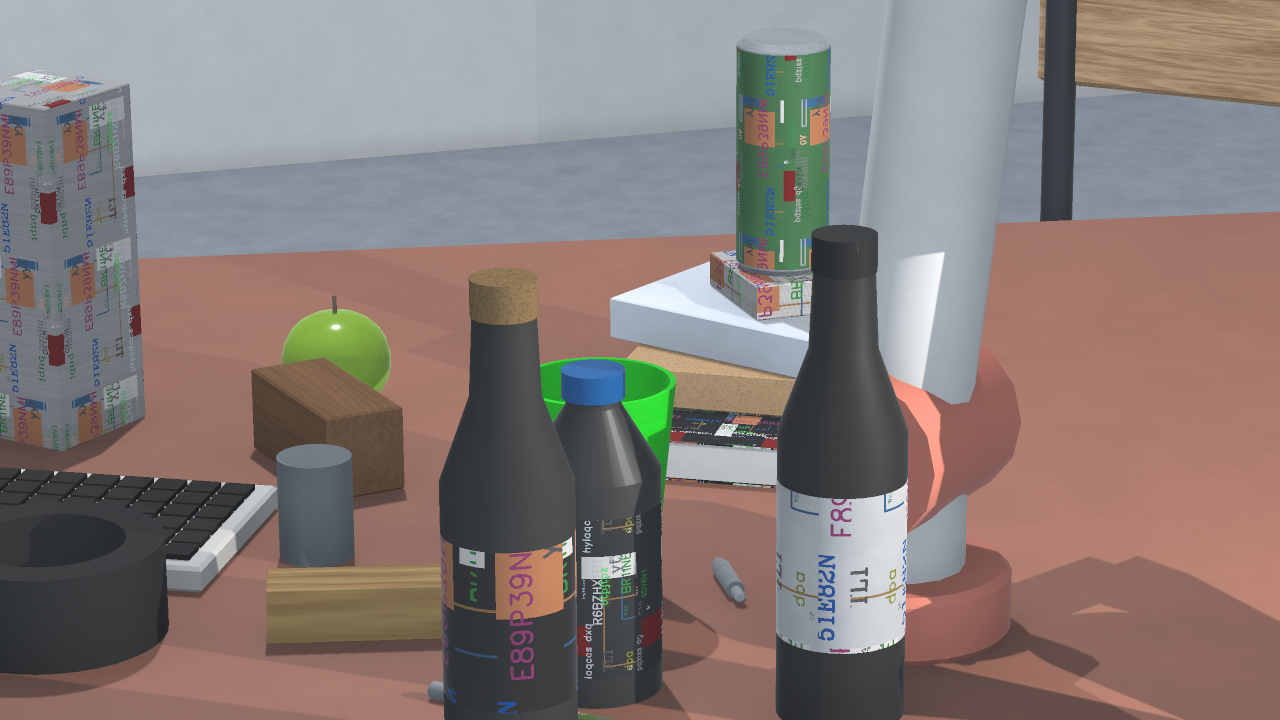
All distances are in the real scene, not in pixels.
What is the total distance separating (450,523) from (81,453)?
53.3cm

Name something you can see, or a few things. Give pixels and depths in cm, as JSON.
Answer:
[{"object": "bottle", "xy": [613, 538], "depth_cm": 173.0}, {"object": "plug", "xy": [728, 579], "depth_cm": 189.2}]

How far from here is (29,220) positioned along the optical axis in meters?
2.082

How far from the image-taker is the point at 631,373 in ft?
6.214

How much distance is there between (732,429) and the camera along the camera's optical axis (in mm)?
2074

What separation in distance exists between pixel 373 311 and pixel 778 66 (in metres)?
0.406

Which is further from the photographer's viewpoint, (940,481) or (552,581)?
(940,481)

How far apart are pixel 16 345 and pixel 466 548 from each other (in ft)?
1.847

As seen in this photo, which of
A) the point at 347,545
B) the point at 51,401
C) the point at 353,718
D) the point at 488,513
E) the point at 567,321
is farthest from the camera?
the point at 567,321

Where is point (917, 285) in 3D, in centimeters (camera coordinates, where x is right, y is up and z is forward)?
(13.1, 3.5, 176.0)

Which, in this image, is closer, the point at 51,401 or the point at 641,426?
the point at 641,426

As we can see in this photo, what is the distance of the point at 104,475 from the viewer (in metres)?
2.025

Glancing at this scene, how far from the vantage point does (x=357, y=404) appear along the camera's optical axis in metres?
2.041

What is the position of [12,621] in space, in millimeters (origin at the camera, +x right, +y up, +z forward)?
(-300, -125, 1791)

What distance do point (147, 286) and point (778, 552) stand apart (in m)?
0.820

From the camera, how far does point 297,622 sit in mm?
1832

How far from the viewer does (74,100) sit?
81.74 inches

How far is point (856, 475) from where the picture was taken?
5.532 feet
